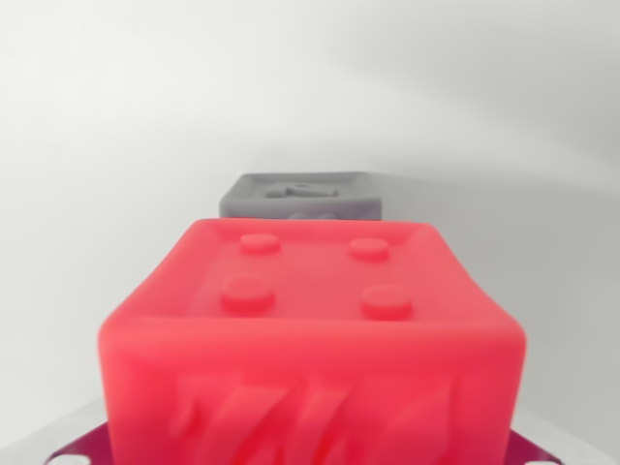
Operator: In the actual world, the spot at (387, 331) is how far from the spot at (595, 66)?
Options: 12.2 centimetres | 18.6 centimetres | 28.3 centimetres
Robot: 18.6 centimetres
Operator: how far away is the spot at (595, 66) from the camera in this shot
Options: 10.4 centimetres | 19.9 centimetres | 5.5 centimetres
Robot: 19.9 centimetres
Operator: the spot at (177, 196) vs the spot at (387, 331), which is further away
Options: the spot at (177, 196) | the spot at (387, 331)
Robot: the spot at (177, 196)
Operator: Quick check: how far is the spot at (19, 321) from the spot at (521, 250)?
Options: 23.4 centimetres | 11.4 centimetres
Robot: 23.4 centimetres
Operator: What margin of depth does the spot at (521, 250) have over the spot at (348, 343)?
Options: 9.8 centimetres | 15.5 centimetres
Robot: 15.5 centimetres
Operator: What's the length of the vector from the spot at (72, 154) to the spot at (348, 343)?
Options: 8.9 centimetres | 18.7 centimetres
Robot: 18.7 centimetres
